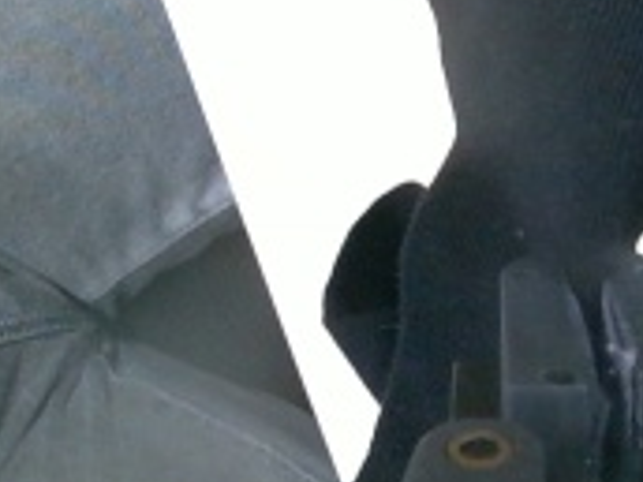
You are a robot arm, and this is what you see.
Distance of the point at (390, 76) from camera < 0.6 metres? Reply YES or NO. YES
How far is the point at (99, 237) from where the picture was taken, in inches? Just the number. 18.2
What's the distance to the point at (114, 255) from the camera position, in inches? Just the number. 18.6
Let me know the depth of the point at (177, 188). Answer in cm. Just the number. 45.2
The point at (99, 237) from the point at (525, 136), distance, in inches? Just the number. 14.6
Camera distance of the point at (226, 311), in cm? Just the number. 52.1
